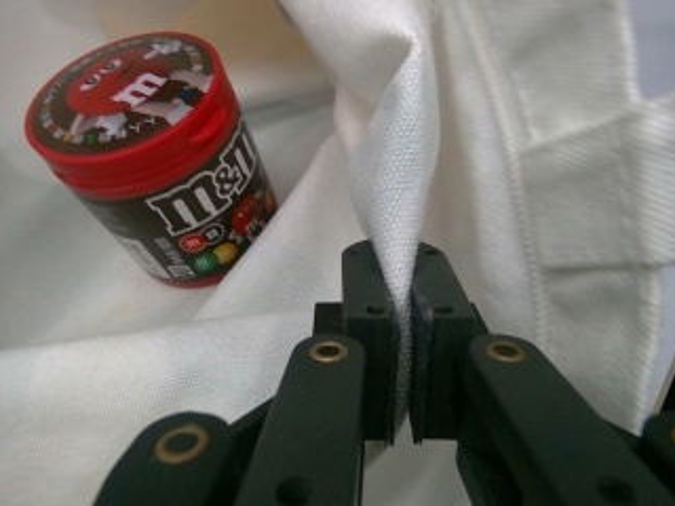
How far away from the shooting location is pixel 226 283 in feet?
0.558

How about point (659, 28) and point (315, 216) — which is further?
point (659, 28)

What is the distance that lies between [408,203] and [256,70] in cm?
16.5

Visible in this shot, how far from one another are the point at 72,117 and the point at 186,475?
0.124 meters

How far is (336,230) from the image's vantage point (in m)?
0.179

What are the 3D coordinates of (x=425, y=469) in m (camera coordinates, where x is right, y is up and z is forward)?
(0.026, -0.064, 0.136)

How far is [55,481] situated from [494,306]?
11.5cm

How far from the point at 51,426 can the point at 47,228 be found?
4.95 inches

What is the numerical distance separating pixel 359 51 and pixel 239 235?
0.092m

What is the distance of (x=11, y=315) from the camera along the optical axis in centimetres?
18.6

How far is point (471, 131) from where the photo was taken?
9.9 cm

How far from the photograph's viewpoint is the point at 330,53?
110 mm

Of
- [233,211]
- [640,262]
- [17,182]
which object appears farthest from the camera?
[17,182]

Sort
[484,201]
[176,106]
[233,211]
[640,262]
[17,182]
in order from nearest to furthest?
1. [640,262]
2. [484,201]
3. [176,106]
4. [233,211]
5. [17,182]

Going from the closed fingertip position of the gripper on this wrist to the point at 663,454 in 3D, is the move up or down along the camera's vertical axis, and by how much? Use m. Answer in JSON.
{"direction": "down", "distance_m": 0.017}

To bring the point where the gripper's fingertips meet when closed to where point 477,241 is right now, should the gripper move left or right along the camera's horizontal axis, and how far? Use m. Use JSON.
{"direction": "right", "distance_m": 0.021}

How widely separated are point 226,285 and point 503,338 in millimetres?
116

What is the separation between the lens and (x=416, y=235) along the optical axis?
0.094 metres

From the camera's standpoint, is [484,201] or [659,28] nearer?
[484,201]

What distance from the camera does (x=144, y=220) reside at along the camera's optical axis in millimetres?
148

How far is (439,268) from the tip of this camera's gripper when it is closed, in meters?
0.022

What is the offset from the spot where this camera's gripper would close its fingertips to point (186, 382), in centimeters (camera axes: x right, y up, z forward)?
(-5.0, -2.7, 0.7)

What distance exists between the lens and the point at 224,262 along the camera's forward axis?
0.581ft

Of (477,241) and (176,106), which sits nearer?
(477,241)

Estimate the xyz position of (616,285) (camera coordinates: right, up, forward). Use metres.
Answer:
(0.051, -0.006, 0.083)

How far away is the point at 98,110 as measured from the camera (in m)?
0.136

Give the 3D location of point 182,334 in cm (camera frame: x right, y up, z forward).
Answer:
(-4.4, -2.3, 13.0)
